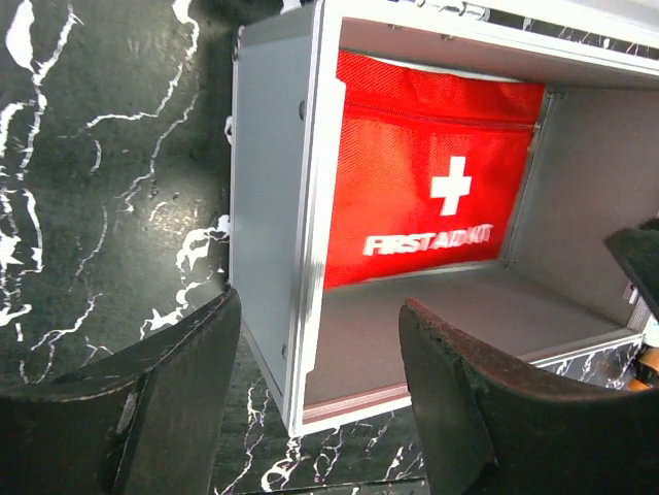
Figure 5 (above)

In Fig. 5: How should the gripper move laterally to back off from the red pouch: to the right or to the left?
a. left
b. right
a

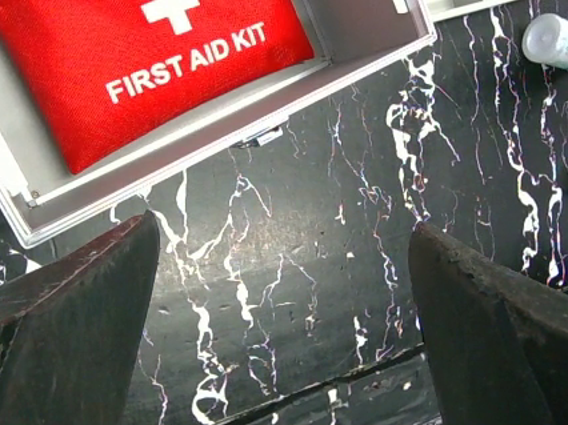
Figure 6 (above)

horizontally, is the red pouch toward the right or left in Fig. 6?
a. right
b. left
b

